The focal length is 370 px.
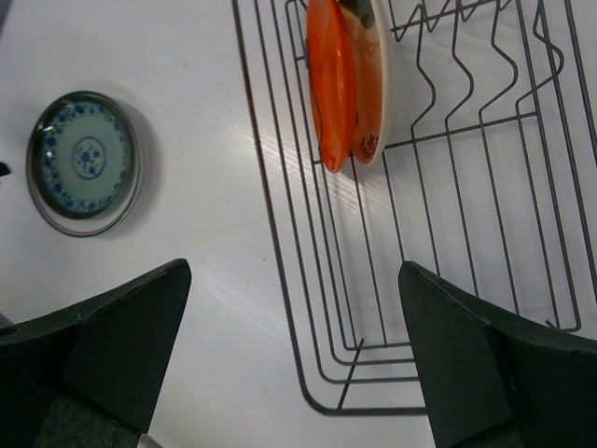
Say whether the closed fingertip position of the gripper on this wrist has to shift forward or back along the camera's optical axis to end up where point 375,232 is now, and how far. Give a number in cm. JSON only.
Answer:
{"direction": "forward", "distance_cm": 22.7}

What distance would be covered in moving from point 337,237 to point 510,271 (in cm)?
16.9

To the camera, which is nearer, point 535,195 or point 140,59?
point 535,195

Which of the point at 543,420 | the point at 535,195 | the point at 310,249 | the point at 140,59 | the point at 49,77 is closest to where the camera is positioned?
the point at 543,420

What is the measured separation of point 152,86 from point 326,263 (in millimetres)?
302

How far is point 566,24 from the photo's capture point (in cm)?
32.6

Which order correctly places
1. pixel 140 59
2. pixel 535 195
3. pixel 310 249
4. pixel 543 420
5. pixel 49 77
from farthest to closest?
pixel 49 77
pixel 140 59
pixel 310 249
pixel 535 195
pixel 543 420

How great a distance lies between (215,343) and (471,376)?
0.392 meters

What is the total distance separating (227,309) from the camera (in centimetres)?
42.6

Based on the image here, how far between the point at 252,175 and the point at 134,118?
17.6cm

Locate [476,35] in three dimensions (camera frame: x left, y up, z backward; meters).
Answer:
(-0.162, 0.178, -0.346)

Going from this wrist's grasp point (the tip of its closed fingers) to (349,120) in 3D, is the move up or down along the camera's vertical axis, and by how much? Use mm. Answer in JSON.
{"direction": "up", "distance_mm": 93}

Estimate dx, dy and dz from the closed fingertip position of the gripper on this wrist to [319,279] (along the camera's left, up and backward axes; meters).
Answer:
(-0.019, -0.040, -0.220)

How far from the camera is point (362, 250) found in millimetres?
381

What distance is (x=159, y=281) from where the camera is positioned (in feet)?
0.394

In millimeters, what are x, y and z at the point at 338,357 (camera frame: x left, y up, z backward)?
(-34, -145, -391)

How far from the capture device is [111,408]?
9.2 centimetres

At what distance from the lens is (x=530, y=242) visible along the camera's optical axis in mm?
338

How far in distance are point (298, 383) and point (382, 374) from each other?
0.310 feet

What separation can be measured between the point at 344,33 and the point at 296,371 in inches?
13.23

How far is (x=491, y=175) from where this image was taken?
13.56 inches

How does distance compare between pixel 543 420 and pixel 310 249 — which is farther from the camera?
pixel 310 249

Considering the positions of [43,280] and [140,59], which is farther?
[43,280]

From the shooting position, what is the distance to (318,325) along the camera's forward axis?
39.6cm

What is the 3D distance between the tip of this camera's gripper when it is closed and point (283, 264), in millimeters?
259

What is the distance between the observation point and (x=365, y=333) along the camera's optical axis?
38.2 centimetres

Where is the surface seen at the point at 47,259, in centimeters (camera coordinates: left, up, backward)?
(35.8, -5.3, -49.9)
